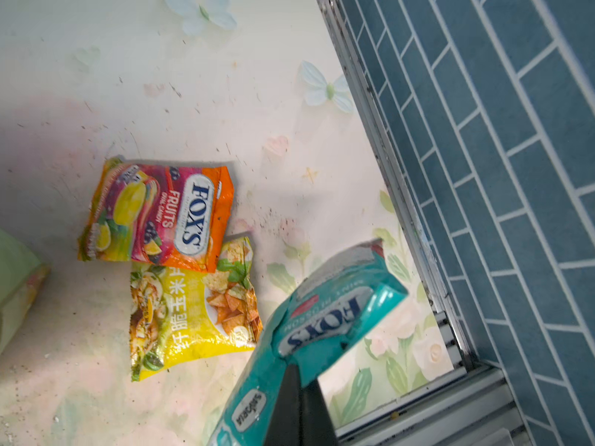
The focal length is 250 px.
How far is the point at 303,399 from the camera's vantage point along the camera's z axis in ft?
0.241

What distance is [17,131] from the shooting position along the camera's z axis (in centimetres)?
32.8

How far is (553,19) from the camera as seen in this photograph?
0.240m

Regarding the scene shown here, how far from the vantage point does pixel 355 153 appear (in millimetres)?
414

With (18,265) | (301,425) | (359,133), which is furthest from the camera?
(359,133)

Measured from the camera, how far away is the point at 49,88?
1.153 feet

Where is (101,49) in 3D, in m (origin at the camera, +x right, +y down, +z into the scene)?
(-0.297, -0.245, 0.383)

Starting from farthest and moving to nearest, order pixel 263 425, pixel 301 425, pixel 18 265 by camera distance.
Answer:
pixel 18 265 → pixel 263 425 → pixel 301 425

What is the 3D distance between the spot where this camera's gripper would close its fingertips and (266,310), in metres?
0.235

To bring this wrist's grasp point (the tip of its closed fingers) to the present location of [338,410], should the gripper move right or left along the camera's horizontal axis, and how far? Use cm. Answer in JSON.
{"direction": "right", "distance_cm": 5.2}

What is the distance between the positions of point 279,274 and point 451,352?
28.0 cm

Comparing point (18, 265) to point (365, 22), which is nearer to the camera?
point (18, 265)

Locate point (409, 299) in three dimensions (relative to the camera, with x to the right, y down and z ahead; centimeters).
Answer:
(16.3, 10.4, 36.3)

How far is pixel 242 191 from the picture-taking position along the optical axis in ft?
1.174

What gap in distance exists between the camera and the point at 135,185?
11.69 inches

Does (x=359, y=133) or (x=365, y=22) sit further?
(x=365, y=22)

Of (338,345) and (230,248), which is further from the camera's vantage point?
(230,248)

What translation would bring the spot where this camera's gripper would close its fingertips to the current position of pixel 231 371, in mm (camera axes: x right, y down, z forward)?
(-79, 113, 202)

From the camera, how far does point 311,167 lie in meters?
0.390

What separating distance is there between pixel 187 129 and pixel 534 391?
569 mm

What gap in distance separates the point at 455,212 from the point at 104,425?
507 mm

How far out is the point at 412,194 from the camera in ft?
1.478

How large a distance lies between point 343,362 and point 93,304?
31.2cm

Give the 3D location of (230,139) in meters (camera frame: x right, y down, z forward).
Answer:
(-0.101, -0.117, 0.378)

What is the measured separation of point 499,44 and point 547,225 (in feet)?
0.628

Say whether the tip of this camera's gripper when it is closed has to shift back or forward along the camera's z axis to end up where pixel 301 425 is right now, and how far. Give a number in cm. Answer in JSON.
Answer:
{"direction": "back", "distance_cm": 2.8}

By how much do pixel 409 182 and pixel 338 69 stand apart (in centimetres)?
22.7
